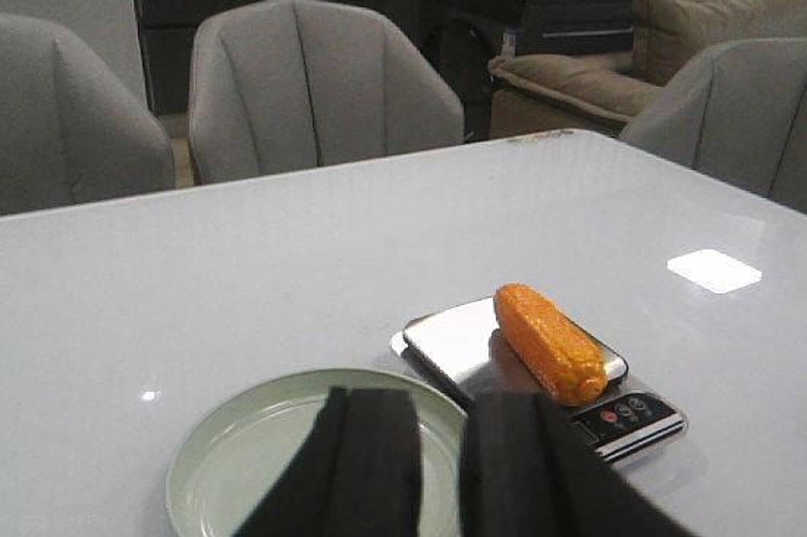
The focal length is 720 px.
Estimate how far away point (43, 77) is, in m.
1.03
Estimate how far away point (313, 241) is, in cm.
80.0
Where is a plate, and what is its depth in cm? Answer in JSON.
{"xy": [236, 451], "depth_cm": 48.0}
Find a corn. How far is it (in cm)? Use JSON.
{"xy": [564, 358], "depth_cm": 48.8}
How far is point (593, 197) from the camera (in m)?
0.96
